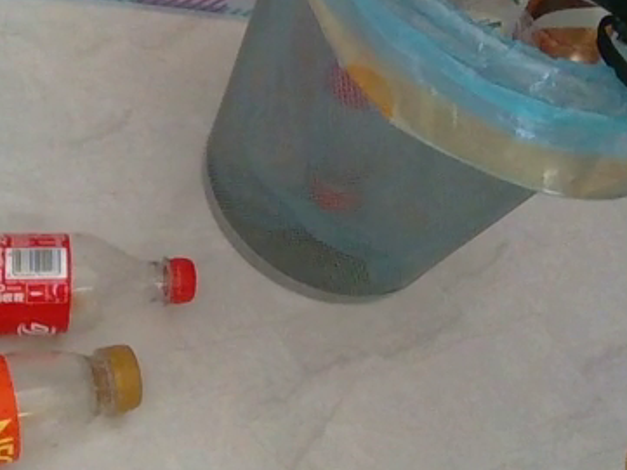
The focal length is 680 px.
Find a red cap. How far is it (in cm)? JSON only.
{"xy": [181, 276], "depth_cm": 44.2}
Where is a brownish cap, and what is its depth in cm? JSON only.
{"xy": [115, 366], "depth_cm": 39.7}
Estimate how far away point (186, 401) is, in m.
0.443
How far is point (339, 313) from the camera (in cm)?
51.9
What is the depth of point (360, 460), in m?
0.462
